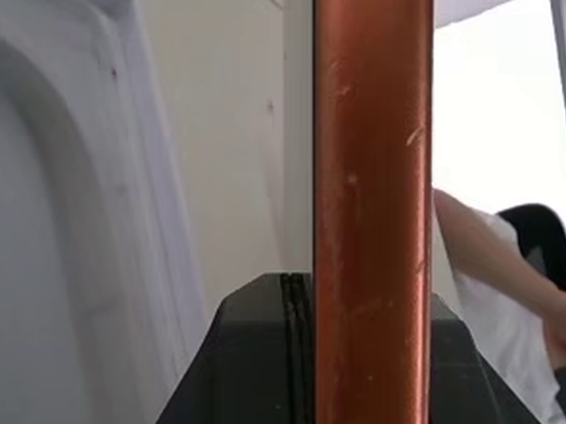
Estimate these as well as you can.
The surface at (x=31, y=37) and the surface at (x=56, y=52) sit about 10 mm from each other.
The surface at (x=31, y=37) lies at roughly 182 mm from the camera.
The real-world distance between the surface at (x=221, y=401) and the surface at (x=98, y=403) is approximately 107 mm.
In this image, the depth of the surface at (x=98, y=403) is roughly 167 mm.
The surface at (x=221, y=401) is at a depth of 69 mm.
Straight-line distance, the surface at (x=296, y=357) to the surface at (x=187, y=250): 151 mm.
The range offset of the surface at (x=62, y=23) beyond the surface at (x=296, y=357) is 124 mm.
The surface at (x=56, y=52) and the surface at (x=187, y=250) differ in depth, and the closer of them is the surface at (x=56, y=52).
